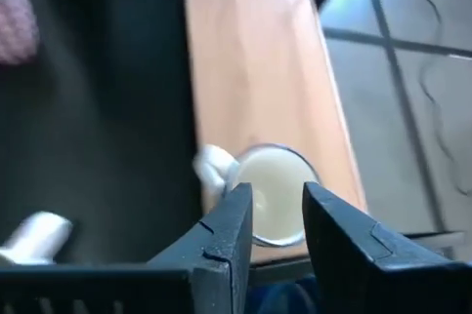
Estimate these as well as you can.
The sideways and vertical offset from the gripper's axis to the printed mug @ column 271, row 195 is 0.2cm to the right and 7.1cm down.
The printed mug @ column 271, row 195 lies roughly 14.9cm from the fingertips.
